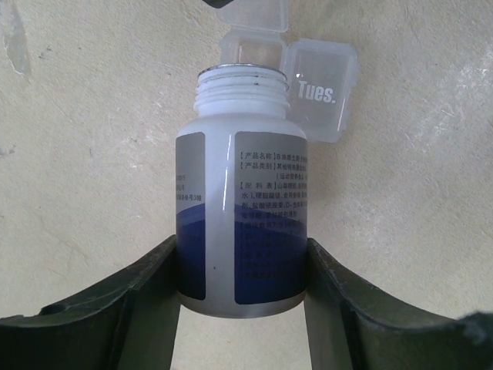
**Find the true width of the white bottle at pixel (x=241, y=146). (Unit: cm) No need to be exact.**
The width of the white bottle at pixel (x=241, y=146) is 5 centimetres.

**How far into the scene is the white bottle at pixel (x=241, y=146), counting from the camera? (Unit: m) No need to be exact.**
The z-distance from the camera to the white bottle at pixel (x=241, y=146) is 0.11 metres.

